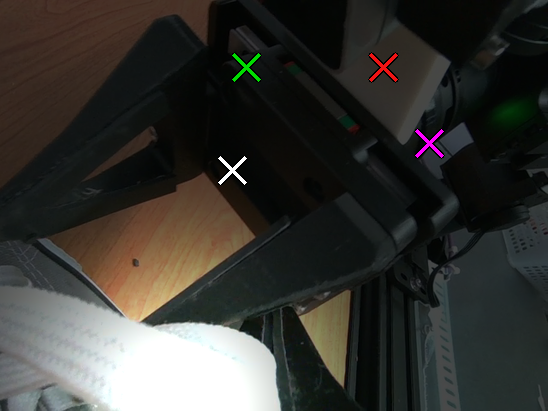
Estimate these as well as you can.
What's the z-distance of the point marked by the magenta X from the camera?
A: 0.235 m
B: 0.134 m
B: 0.134 m
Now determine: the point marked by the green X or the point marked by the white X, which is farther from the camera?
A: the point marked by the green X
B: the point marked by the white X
B: the point marked by the white X
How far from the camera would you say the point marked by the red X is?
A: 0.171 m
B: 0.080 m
B: 0.080 m
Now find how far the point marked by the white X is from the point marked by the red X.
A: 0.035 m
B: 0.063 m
B: 0.063 m
